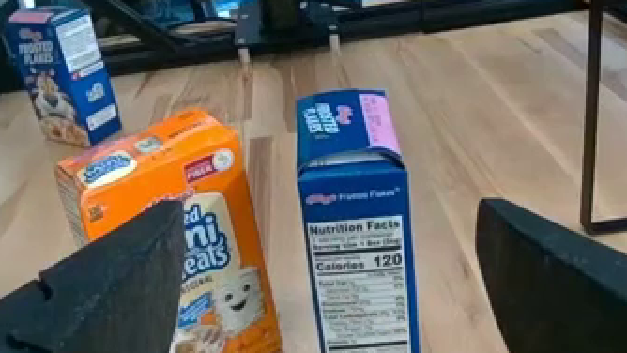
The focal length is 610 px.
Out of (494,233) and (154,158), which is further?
(154,158)

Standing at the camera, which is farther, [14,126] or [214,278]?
[14,126]

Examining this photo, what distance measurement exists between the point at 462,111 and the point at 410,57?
150 mm

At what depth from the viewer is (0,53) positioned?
0.709m

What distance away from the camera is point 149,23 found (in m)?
0.706

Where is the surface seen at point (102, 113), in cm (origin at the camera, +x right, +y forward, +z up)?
(-19.8, 56.0, 5.9)

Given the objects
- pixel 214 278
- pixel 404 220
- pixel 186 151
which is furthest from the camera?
pixel 214 278

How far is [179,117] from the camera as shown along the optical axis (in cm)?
27.6

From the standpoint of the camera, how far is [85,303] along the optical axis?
2.72 inches

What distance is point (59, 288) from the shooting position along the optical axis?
7.2cm

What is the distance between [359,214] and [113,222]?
0.098 meters

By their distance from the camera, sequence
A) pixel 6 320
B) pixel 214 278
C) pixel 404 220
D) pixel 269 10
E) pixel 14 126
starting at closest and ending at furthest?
pixel 6 320 < pixel 404 220 < pixel 214 278 < pixel 14 126 < pixel 269 10

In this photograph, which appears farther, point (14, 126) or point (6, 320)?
point (14, 126)

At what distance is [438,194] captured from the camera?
42.7 cm

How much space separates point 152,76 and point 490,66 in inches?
15.11

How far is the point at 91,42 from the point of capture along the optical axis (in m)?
0.529

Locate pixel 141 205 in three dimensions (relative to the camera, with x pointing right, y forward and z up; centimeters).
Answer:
(-7.1, 24.9, -1.2)

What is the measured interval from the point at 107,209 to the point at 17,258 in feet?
0.731

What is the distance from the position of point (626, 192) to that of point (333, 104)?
0.238 m

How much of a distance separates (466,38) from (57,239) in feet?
1.587

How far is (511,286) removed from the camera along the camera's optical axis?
9.6cm

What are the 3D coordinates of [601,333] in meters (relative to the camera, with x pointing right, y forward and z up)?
(0.033, 0.075, -0.018)

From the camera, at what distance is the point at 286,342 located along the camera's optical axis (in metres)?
0.326
